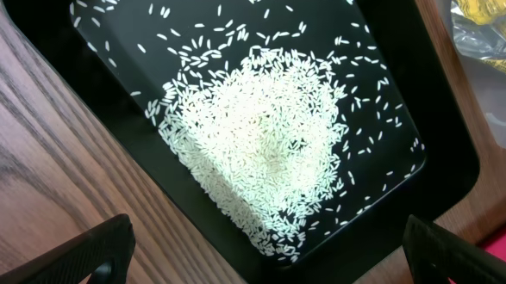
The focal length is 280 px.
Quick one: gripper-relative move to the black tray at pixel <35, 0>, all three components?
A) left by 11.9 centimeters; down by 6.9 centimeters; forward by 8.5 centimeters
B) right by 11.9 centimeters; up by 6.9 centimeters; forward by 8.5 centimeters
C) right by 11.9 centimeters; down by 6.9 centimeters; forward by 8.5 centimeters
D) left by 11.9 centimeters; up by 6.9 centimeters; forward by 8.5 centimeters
D)

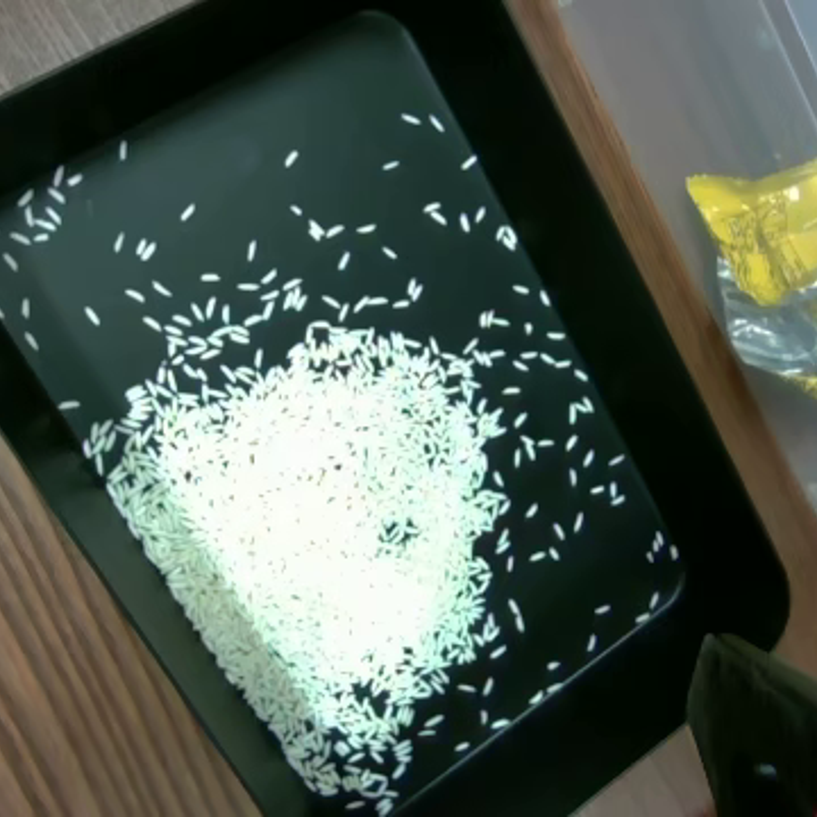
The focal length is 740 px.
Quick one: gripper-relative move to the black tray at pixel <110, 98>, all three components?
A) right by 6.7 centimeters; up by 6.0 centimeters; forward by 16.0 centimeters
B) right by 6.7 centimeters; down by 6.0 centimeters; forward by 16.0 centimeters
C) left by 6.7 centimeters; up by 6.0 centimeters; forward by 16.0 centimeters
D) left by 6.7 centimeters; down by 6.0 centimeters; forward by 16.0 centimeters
C)

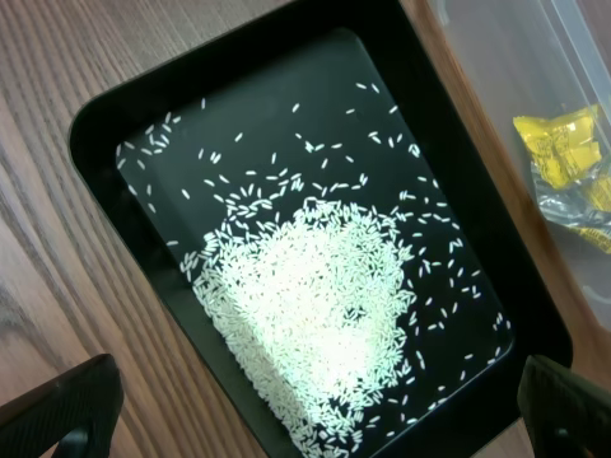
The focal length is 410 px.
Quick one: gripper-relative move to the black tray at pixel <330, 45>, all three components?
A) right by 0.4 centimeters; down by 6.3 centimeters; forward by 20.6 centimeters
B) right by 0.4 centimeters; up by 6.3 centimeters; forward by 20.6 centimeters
B)

